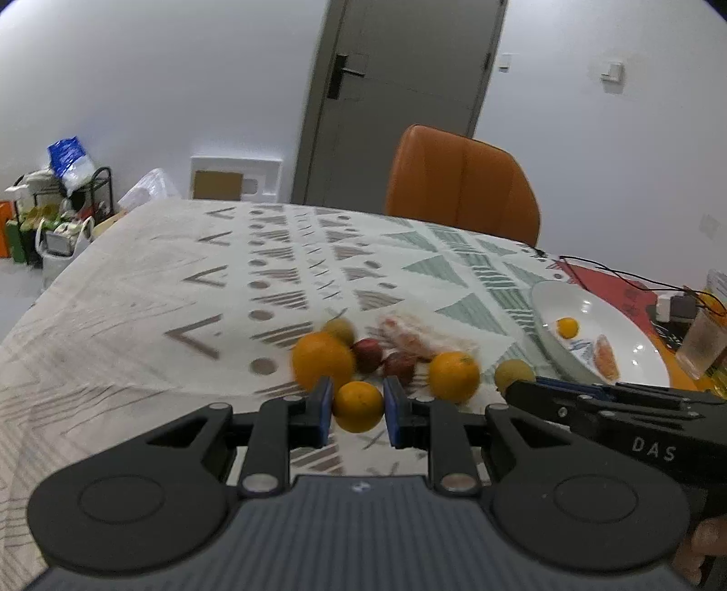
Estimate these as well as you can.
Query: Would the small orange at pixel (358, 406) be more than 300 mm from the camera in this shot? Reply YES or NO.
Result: NO
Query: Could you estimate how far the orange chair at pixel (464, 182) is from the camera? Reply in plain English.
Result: The camera is separated from the orange chair at pixel (464, 182) by 801 mm.
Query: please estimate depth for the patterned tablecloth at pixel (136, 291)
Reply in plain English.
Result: The range from the camera to the patterned tablecloth at pixel (136, 291) is 250 mm.
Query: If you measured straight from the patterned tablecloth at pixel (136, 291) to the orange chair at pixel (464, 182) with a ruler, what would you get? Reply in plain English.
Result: As the crow flies, the patterned tablecloth at pixel (136, 291) to the orange chair at pixel (464, 182) is 780 mm.
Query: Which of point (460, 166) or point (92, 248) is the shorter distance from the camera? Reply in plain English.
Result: Point (460, 166) and point (92, 248) differ in depth, and the closer of them is point (92, 248).
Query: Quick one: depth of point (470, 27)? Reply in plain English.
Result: The camera's distance to point (470, 27) comes out to 1228 mm.
